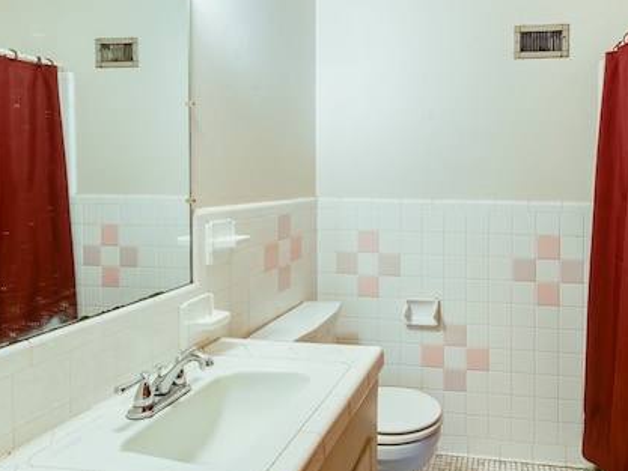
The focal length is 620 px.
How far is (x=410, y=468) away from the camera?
85.1 inches

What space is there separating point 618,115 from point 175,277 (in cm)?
178

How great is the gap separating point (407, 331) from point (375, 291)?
24 cm

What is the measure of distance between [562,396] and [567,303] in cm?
42

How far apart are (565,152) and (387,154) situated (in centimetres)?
77

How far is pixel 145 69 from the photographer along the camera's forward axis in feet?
5.01

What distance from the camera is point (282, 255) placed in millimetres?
2470

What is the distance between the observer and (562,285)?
2735 mm

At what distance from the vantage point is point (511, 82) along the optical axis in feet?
9.00

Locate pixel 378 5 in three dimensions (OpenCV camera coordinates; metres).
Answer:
(0.29, -1.05, 2.85)

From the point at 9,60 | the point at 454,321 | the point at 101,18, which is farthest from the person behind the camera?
the point at 454,321

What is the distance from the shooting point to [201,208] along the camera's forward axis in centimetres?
176

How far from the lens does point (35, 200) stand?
46.8 inches

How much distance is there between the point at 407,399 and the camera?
2438mm

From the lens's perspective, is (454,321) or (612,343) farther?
(454,321)

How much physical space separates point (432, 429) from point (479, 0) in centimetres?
184

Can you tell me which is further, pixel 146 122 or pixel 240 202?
pixel 240 202

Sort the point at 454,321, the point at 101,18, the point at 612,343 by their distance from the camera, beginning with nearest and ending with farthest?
the point at 101,18
the point at 612,343
the point at 454,321

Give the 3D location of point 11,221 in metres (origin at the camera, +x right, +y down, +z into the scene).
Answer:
(-0.55, -0.02, 1.11)

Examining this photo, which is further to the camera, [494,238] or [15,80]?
[494,238]

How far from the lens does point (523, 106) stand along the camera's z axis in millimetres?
2737

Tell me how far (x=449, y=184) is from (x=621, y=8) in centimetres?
101

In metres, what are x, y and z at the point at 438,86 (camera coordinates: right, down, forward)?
(0.56, -0.67, 2.81)
